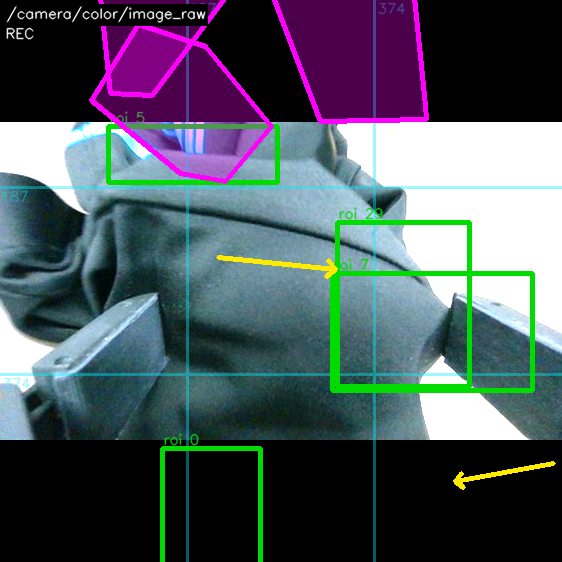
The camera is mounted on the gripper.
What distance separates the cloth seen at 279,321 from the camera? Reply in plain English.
Close to 0.074 m.
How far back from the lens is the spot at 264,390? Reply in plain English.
Close to 0.077 m.
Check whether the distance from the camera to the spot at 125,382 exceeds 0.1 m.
nope
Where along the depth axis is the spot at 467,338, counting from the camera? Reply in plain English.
It's 0.078 m away.
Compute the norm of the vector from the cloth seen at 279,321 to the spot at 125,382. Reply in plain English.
About 0.039 m apart.
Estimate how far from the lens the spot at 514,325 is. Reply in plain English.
Close to 0.066 m.
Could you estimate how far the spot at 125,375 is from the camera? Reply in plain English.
The camera is 0.067 m from the spot at 125,375.
